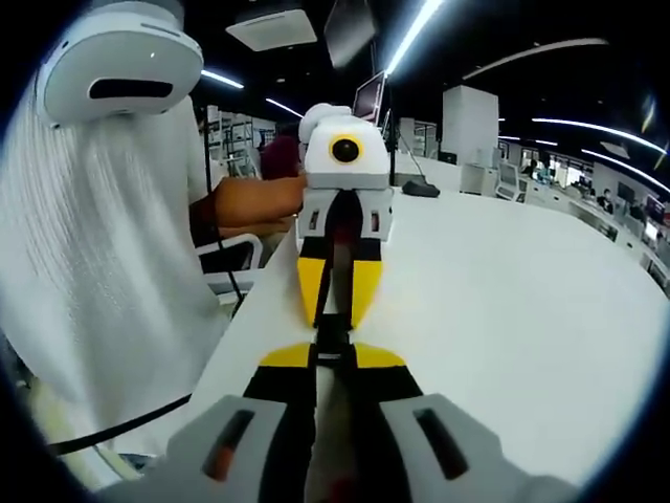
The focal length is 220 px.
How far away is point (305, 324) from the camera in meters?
0.154

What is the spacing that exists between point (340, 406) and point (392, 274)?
142 millimetres

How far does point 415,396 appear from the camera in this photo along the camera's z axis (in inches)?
2.52

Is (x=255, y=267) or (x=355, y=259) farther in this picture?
(x=255, y=267)

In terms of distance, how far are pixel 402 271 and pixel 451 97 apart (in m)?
5.624

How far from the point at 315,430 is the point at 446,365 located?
0.089 metres

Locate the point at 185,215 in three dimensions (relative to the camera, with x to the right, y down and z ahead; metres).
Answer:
(-0.194, -0.045, 0.240)

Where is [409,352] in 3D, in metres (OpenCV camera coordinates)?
(0.050, 0.068, 0.128)

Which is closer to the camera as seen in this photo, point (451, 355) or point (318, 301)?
point (451, 355)

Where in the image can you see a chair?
(225, 262)

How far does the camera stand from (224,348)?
128 millimetres

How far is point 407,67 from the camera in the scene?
3.276 meters

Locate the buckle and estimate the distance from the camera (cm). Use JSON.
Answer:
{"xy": [332, 332], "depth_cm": 14.2}

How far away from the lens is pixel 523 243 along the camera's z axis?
0.900ft

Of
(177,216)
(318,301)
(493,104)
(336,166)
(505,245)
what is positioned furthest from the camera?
(493,104)

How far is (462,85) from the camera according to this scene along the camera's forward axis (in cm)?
310.5

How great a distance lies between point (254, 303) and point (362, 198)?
0.428ft

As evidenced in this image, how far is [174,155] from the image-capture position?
7.98 inches

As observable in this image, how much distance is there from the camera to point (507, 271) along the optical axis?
0.669 ft
